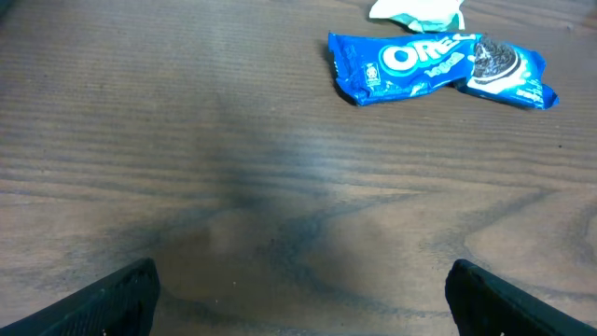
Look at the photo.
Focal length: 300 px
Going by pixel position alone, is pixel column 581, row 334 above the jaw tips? No
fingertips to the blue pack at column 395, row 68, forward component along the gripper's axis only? ~15.6 cm
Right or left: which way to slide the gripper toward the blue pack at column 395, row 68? Right
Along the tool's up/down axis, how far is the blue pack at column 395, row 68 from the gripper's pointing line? 4.1 cm up
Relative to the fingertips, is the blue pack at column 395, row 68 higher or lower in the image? Higher
